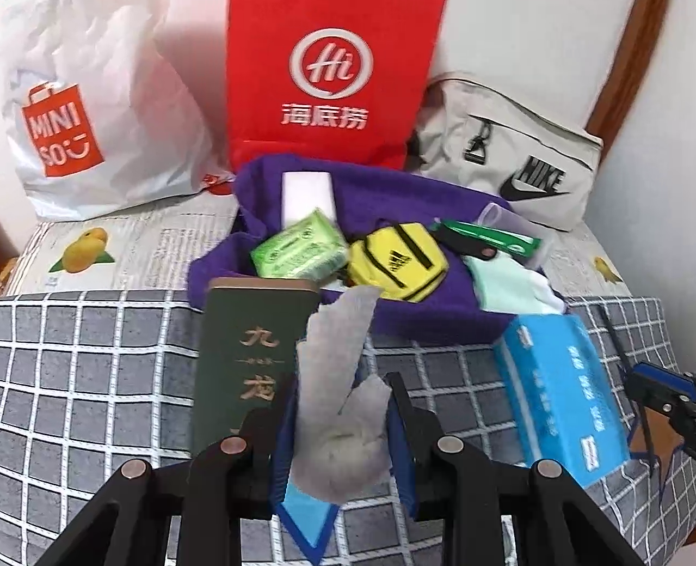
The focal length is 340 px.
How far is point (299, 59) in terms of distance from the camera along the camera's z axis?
29.3cm

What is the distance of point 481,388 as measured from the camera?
0.267 meters

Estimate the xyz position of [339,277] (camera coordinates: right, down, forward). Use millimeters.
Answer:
(-7, -5, 280)

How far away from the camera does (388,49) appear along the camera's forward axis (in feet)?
0.966

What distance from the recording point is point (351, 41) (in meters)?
0.282

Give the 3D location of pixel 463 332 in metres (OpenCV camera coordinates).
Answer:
(0.101, 0.042, 0.278)

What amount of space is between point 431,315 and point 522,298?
95 millimetres

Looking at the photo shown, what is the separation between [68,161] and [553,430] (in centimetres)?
48.2

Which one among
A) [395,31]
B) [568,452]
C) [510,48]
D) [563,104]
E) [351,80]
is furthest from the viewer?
[563,104]

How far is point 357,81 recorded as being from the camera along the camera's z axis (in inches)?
12.62

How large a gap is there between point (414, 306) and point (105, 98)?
322 mm

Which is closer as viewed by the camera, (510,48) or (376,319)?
(376,319)

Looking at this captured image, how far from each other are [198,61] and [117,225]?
0.242 metres

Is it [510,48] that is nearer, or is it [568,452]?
[568,452]

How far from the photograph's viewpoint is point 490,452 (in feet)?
0.749

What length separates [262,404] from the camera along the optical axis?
0.551ft

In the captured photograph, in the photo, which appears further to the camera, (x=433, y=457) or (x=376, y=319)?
(x=376, y=319)

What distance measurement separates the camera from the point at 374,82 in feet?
1.062

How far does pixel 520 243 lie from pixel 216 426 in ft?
1.102

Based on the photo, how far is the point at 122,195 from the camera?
0.951 ft

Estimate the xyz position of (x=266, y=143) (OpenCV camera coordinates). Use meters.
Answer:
(-0.096, -0.168, 0.370)

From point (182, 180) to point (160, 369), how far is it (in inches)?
8.54

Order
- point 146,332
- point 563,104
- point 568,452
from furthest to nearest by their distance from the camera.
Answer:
point 563,104
point 146,332
point 568,452
